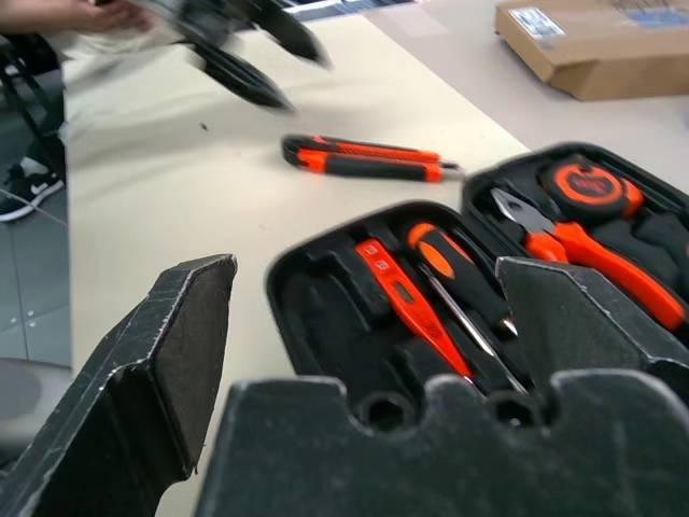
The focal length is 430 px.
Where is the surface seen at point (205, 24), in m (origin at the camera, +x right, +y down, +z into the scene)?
(-0.101, -0.172, 0.313)

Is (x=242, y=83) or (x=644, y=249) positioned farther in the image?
(x=242, y=83)

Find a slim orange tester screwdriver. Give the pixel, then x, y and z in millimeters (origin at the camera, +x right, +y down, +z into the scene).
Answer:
(404, 295), at (37, 23, 253)

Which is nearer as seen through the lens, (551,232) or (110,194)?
(551,232)

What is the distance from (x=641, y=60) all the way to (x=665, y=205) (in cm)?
14.7

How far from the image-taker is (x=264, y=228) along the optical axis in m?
0.304

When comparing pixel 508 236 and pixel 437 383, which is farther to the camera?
pixel 508 236

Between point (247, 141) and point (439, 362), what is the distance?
0.838 feet

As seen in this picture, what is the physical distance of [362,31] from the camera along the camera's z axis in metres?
0.508

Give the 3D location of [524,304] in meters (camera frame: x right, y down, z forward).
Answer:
(0.039, 0.010, 0.090)

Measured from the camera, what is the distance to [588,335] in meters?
0.068

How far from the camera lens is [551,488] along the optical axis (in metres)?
0.042

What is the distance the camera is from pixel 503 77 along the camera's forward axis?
40.7 cm

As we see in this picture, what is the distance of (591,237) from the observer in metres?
0.278

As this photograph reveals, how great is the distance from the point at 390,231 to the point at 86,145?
303 mm

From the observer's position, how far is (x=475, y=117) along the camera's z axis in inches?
14.64

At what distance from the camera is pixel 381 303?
0.835 feet
